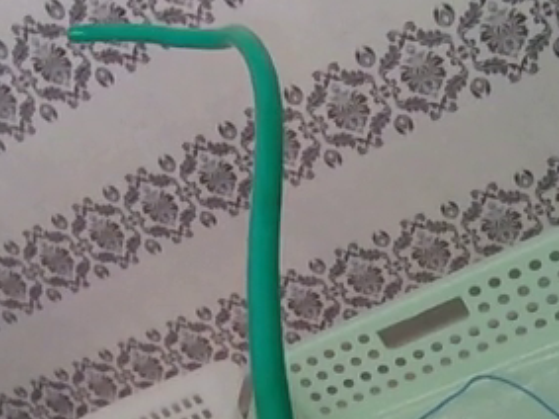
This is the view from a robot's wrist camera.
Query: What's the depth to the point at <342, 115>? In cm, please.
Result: Approximately 57.5 cm.
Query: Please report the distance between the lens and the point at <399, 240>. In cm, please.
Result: Approximately 61.2 cm.
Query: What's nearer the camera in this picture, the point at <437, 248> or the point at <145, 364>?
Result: The point at <437, 248>.
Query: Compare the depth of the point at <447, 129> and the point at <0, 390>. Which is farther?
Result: The point at <0, 390>.
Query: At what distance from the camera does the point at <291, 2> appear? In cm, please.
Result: Approximately 54.6 cm.
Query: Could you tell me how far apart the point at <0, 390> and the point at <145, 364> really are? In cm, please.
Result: Approximately 17.2 cm.
